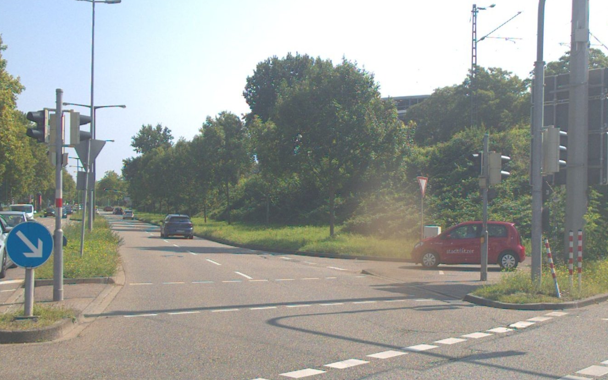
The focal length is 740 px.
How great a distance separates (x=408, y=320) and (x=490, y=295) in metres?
3.40

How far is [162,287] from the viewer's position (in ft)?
51.5

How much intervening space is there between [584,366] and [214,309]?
633cm

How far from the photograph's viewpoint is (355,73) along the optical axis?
113ft

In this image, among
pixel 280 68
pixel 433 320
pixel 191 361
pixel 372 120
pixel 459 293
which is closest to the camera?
pixel 191 361

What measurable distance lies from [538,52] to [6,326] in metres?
10.6

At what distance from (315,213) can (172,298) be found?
34.1m

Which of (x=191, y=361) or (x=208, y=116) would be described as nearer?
(x=191, y=361)

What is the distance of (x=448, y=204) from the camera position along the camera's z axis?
34810 millimetres

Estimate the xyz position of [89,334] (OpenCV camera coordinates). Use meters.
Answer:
(-2.77, 1.78, 9.57)

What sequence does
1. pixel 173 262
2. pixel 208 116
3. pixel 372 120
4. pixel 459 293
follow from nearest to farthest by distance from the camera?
1. pixel 459 293
2. pixel 173 262
3. pixel 372 120
4. pixel 208 116

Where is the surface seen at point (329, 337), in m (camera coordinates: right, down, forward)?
(0.33, 1.82, 9.58)

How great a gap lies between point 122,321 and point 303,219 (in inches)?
1567

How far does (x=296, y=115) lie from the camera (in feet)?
114

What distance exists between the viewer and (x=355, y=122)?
3349 centimetres

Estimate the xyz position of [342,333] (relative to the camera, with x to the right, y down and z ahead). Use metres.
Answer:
(0.52, 1.83, 9.89)

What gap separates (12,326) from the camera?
30.1 feet

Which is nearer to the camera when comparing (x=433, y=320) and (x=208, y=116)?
(x=433, y=320)

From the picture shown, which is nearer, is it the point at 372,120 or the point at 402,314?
the point at 402,314

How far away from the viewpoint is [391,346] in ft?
29.0

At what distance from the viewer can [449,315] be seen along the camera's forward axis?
1158 cm

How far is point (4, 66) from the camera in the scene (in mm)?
59373

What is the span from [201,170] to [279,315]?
175 ft
